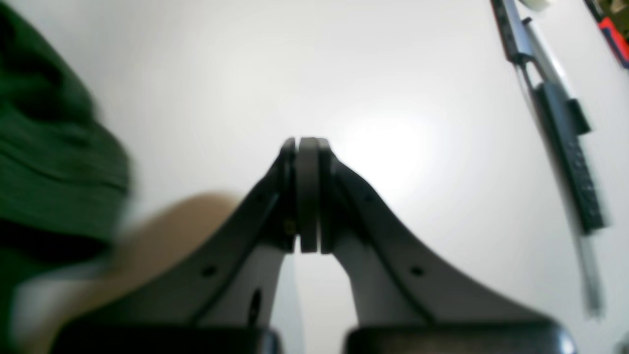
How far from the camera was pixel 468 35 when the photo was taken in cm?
29.2

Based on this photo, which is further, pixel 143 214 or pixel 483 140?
pixel 483 140

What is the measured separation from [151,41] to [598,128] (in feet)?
1.670

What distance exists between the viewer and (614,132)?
0.365m

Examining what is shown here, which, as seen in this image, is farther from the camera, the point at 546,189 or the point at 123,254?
the point at 546,189

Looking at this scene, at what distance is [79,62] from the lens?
0.408ft

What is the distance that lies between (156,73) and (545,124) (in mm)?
377

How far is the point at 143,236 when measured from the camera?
116 mm

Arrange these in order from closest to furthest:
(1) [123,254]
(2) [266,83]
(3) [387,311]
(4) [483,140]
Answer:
1. (3) [387,311]
2. (1) [123,254]
3. (2) [266,83]
4. (4) [483,140]

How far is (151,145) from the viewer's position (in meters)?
0.126

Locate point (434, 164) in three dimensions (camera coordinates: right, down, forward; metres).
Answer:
(0.091, -0.010, 0.207)

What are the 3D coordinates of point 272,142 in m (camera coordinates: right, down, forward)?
(-0.024, -0.020, 0.154)

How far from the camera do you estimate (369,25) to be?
0.221 meters

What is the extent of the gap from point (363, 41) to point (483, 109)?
5.57 inches

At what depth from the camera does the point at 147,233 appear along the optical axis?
0.117m

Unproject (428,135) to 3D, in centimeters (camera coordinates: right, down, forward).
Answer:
(9.0, -3.3, 21.4)

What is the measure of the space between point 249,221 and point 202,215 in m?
0.066

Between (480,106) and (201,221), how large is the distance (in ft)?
0.885

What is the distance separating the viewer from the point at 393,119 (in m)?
0.202

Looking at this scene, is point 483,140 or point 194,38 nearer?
point 194,38

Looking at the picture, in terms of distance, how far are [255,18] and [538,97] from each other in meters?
0.325

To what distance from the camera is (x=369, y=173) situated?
178 millimetres

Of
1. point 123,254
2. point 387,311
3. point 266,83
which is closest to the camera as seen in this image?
point 387,311
